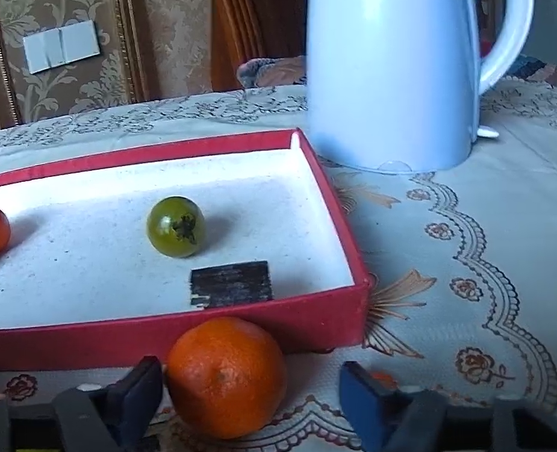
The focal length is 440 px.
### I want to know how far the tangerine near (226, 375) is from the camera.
~14.0 centimeters

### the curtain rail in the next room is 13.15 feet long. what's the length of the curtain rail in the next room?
13.15 feet

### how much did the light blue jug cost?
can't tell from the photo

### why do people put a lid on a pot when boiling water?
it keeps the heat in so the water boils faster.

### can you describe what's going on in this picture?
a gripper is reaching toward an orange citrus fruit on a patterned tablecloth. behind the fruit is a shallow red-edged box with a white inside, holding a small green round fruit and a dark rectangular item. a pale blue jug-like container with a handle stands at the back, and there's patterned wallpaper behind the table.

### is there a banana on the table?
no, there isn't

